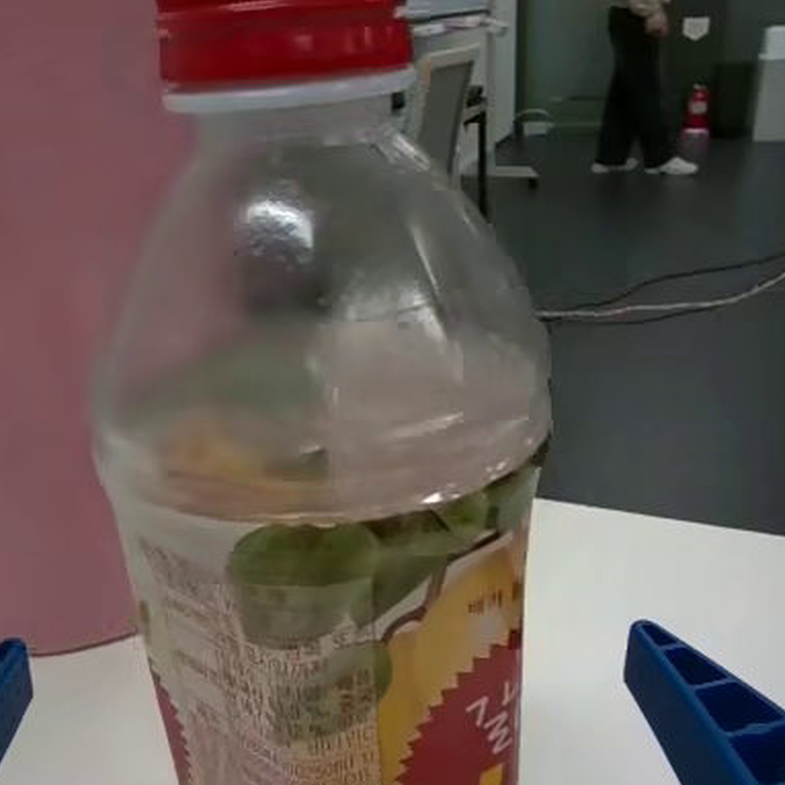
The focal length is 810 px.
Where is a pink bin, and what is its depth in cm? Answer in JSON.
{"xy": [5, 140], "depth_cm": 20.5}
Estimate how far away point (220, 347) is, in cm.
9.8
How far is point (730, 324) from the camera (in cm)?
263.6
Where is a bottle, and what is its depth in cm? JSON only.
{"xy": [322, 431], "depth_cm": 9.6}
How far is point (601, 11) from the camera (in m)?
5.70
